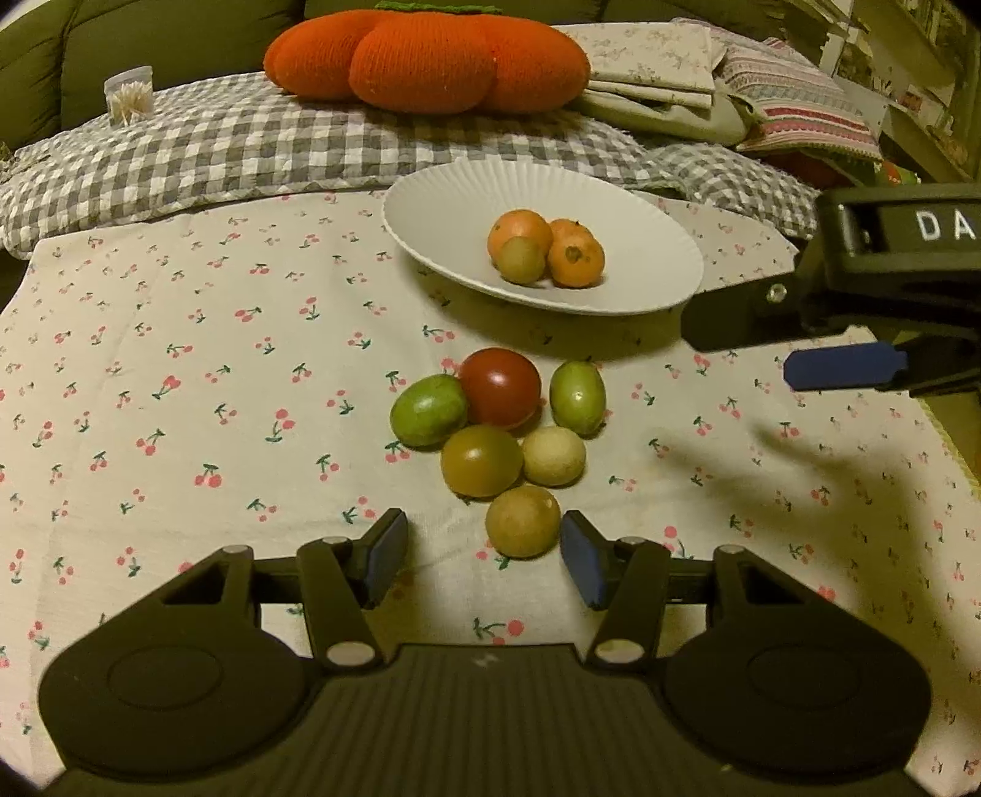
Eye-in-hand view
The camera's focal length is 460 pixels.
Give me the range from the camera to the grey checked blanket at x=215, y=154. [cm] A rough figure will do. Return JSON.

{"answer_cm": 30}

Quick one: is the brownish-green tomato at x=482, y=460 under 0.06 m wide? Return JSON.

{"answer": true}

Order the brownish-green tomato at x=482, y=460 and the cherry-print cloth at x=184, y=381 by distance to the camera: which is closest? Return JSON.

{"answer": "brownish-green tomato"}

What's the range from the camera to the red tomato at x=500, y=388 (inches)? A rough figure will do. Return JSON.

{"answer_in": 7}

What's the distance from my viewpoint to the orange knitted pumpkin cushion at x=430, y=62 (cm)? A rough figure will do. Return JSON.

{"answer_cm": 30}

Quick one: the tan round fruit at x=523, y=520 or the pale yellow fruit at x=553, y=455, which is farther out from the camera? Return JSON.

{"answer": "pale yellow fruit"}

